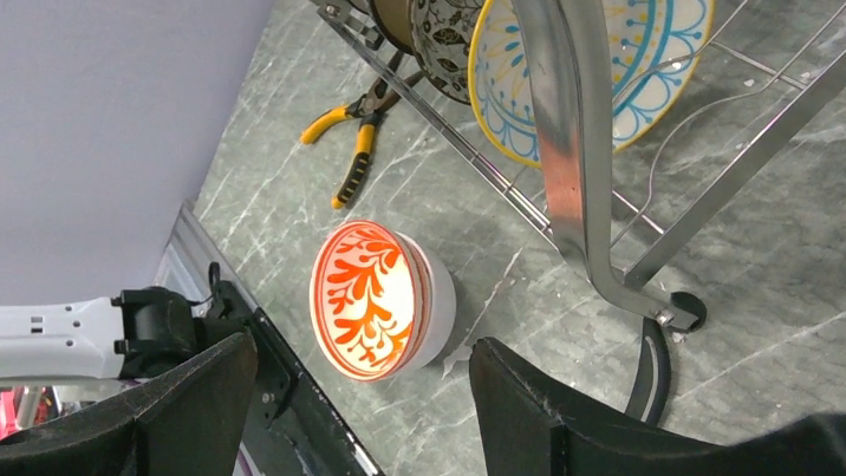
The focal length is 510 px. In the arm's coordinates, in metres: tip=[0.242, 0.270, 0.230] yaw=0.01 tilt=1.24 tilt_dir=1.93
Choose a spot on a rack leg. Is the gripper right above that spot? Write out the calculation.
Rack leg: pixel (843, 70)
Where the gripper would land: (635, 371)
Gap right in the picture ≈ 0.112 m
Gap up in the picture ≈ 0.111 m
Picture right, in the arm's axes = (cos(yaw), sin(yaw)) = (cos(0.01), sin(0.01)) = (1.000, 0.010)
Picture up, in the arm's axes = (-sin(yaw), cos(yaw)) = (-0.010, 1.000)
Move = gap right × picture right + gap up × picture up = 0.112 × (1.000, 0.010) + 0.111 × (-0.010, 1.000) = (0.111, 0.112) m
New position = tip + move = (0.242, 0.270) + (0.111, 0.112) = (0.353, 0.382) m
Length of the move = √(0.111² + 0.112²) = 0.158 m
Lined up (within 0.02 m)? 0.158 ≥ 0.02, so no
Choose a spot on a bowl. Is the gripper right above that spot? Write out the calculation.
Bowl: pixel (657, 28)
Where the gripper would land: (635, 371)
Gap right in the picture ≈ 0.049 m
Gap up in the picture ≈ 0.173 m
Picture right, in the arm's axes = (cos(yaw), sin(yaw)) = (cos(0.01), sin(0.01)) = (1.000, 0.010)
Picture up, in the arm's axes = (-sin(yaw), cos(yaw)) = (-0.010, 1.000)
Move = gap right × picture right + gap up × picture up = 0.049 × (1.000, 0.010) + 0.173 × (-0.010, 1.000) = (0.047, 0.173) m
New position = tip + move = (0.242, 0.270) + (0.047, 0.173) = (0.289, 0.443) m
Length of the move = √(0.047² + 0.173²) = 0.179 m
Lined up (within 0.02 m)? 0.179 ≥ 0.02, so no
